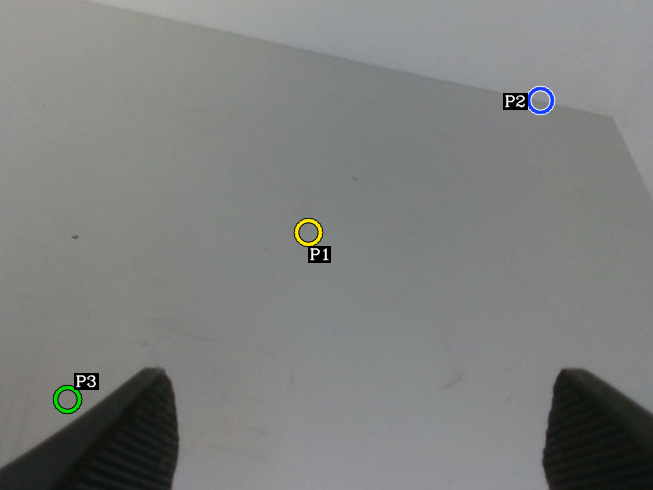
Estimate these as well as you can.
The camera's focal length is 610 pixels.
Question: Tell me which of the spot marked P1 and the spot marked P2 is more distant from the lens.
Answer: spot marked P2

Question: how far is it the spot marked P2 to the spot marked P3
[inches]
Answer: 20.4

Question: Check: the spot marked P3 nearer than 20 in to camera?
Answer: yep

